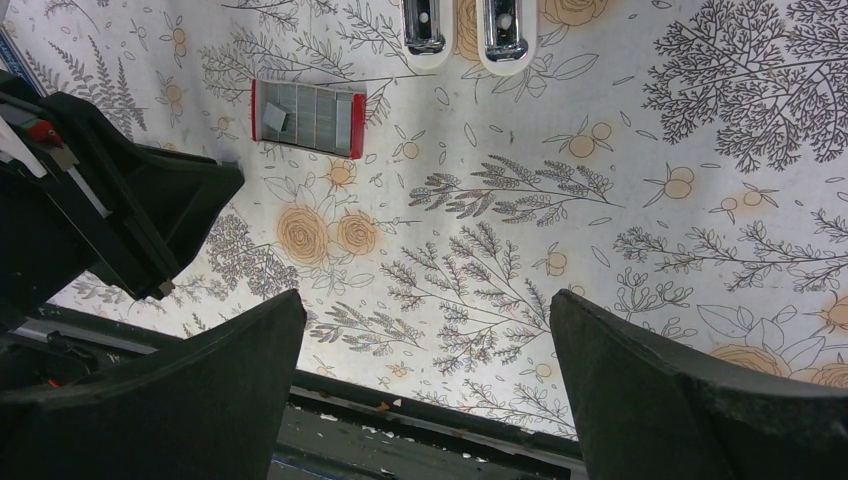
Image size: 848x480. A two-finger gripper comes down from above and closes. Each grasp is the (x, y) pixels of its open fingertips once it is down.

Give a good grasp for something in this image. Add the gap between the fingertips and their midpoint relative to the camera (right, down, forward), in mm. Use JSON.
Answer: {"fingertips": [[311, 168], [314, 63]], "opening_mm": 59, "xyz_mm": [-67, -74, 251]}

